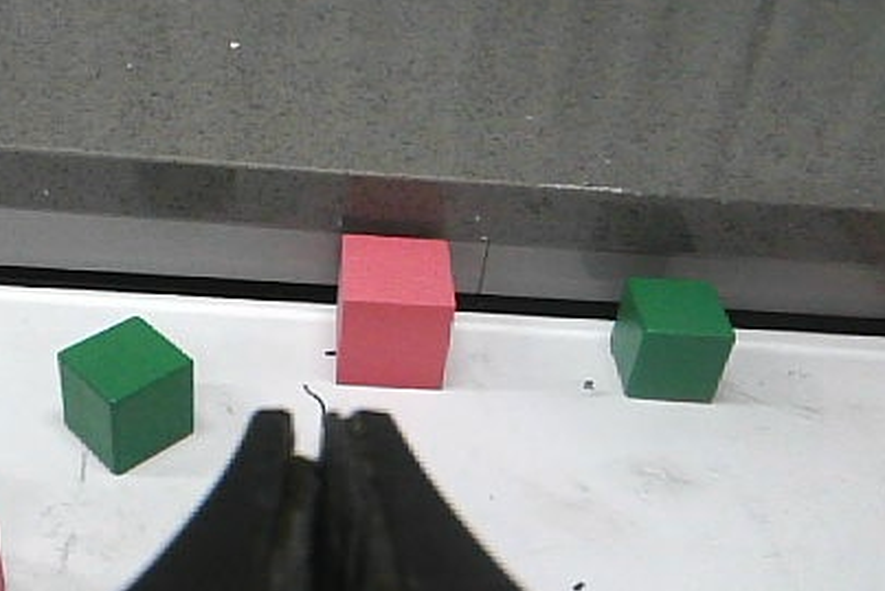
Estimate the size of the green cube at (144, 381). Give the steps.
Actual size ≈ 7.0 cm
Opposite edges: (69, 424), (187, 357)
Size in the image = sqrt((187 - 69)^2 + (424 - 357)^2) = 136 px
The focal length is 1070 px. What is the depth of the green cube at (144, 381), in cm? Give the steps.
Depth = focal length * actual size / size in the image = 1070 * 7.0 / 136 = 55.1 cm
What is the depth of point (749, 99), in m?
0.702
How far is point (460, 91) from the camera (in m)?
0.685
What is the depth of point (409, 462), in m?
0.106
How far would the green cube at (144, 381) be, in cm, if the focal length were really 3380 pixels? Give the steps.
Depth = focal length * actual size / size in the image = 3380 * 7.0 / 136 = 174.0 cm
